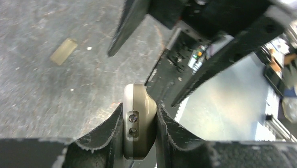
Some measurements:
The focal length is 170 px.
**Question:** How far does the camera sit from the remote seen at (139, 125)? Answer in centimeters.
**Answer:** about 10.2 centimeters

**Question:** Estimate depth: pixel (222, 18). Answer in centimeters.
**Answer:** about 16.4 centimeters

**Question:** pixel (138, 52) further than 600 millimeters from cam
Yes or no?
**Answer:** no

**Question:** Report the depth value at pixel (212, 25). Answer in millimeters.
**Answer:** about 185 millimeters

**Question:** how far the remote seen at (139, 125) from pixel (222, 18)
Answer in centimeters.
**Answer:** about 13.0 centimeters

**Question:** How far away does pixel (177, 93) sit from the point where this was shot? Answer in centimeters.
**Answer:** about 47.0 centimeters

